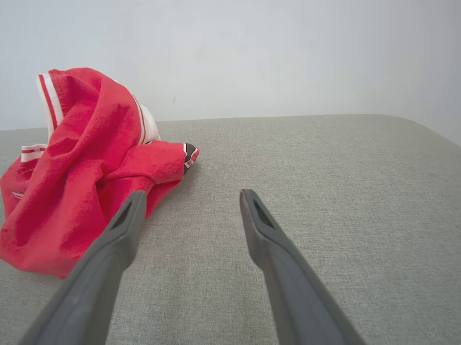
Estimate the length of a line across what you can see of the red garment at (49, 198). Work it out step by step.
Physical span ~ 17.5 cm
Opposite edges: (0, 257), (134, 98)
Span in pixels = sqrt((134 - 0)**2 + (257 - 98)**2) = 208 px
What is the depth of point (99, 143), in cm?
19.7
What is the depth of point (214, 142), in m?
0.35
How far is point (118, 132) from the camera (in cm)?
21.0
